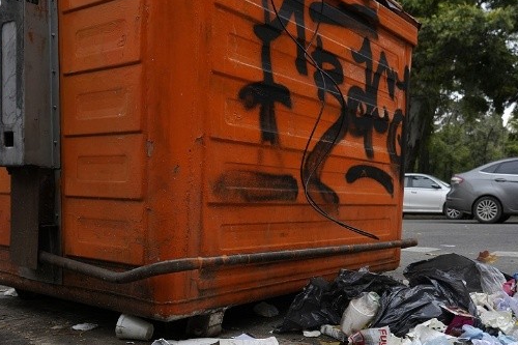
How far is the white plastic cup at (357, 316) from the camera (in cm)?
337.1
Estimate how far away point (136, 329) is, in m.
3.160
